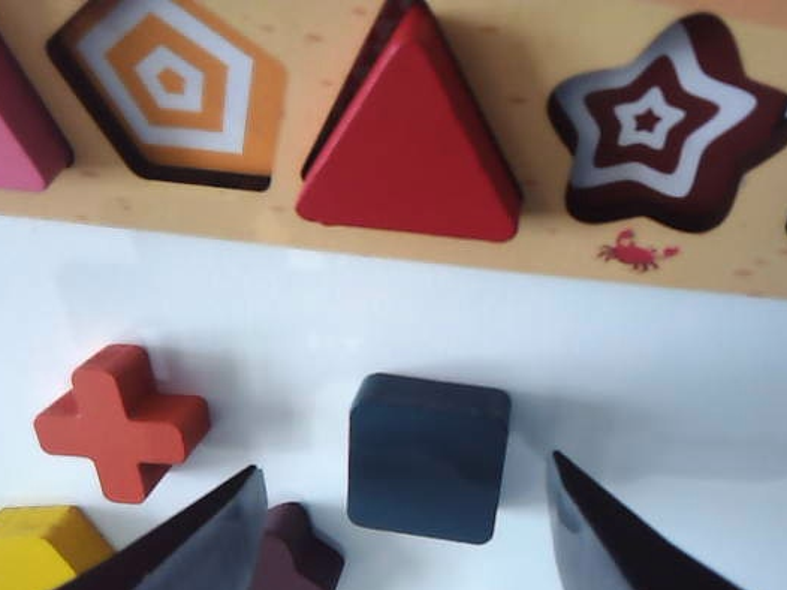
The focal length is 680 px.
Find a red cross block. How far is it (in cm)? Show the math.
Location: (114, 420)
Opposite edges: (72, 381), (171, 465)
Size in the image = sqrt((171 - 72)^2 + (465 - 381)^2) = 130 px
Actual size ≈ 2.7 cm
Distance from the camera = focal length * actual size / size in the image = 680 * 2.7 / 130 = 14.1 cm
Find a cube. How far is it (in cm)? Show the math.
Location: (427, 441)
Opposite edges: (350, 447), (503, 468)
Size in the image = sqrt((503 - 350)^2 + (468 - 447)^2) = 154 px
Actual size ≈ 3.2 cm
Distance from the camera = focal length * actual size / size in the image = 680 * 3.2 / 154 = 14.1 cm
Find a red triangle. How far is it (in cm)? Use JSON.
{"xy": [410, 160], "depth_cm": 10.2}
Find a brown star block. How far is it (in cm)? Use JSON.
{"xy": [296, 568], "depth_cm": 15.9}
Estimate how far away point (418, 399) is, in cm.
13.9
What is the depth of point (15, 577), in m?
0.173
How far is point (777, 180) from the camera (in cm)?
10.5
